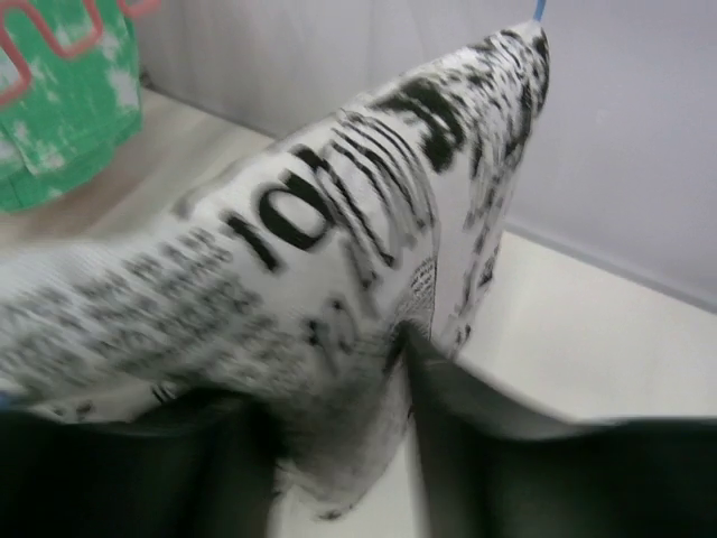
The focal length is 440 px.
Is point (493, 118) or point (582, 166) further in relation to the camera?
point (582, 166)

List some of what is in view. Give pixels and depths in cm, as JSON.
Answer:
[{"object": "trousers", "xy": [335, 247], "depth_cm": 10.2}]

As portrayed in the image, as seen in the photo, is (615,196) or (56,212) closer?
(615,196)

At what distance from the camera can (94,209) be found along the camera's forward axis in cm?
57.2

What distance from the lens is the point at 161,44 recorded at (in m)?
0.708

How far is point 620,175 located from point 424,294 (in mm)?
474

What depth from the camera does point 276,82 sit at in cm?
65.2

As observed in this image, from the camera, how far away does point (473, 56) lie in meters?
0.169

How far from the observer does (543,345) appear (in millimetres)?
482

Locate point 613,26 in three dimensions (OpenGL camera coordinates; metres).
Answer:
(0.243, 0.234, -0.413)

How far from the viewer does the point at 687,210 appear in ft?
1.623

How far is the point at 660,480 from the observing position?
3.1 centimetres

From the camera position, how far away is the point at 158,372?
0.286ft

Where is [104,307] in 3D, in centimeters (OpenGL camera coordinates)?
(-4.8, -0.7, -8.2)

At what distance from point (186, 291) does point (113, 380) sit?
0.080ft

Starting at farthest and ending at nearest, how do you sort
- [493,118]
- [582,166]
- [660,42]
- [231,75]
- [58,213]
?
[231,75] > [58,213] > [582,166] > [660,42] > [493,118]

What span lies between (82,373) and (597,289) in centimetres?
57.0

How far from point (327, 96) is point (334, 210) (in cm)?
57.5
